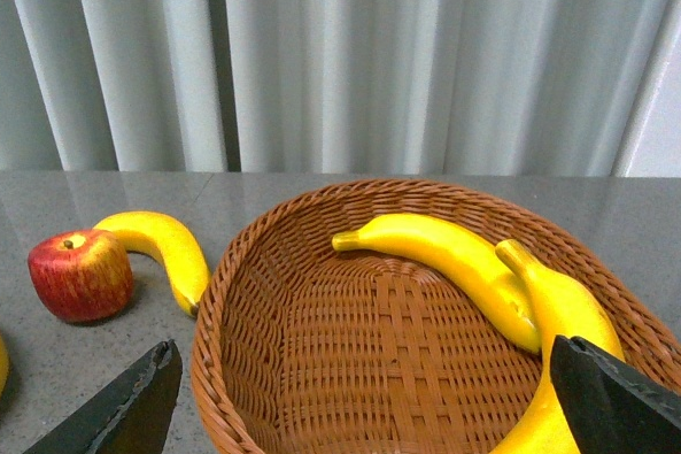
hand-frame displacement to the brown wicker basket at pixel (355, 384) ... right: 17 millimeters, down: 145 millimeters, forward: 126 millimeters
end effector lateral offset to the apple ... left: 174 millimeters
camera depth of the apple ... 322 millimeters
